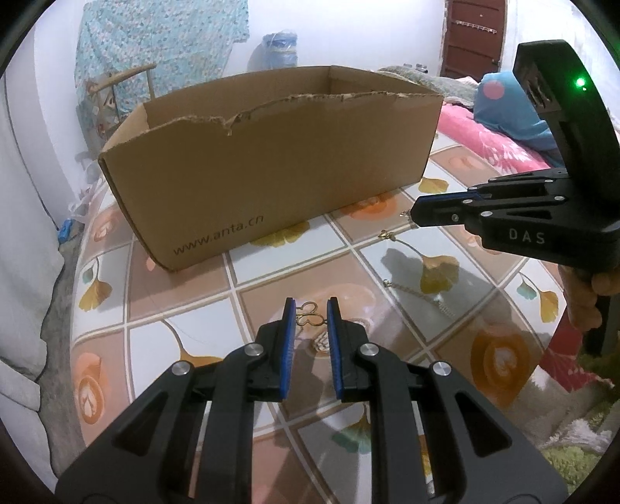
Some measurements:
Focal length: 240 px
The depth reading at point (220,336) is 14 centimetres.
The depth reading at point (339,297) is 16 centimetres.
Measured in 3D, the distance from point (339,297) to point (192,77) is 186 centimetres.
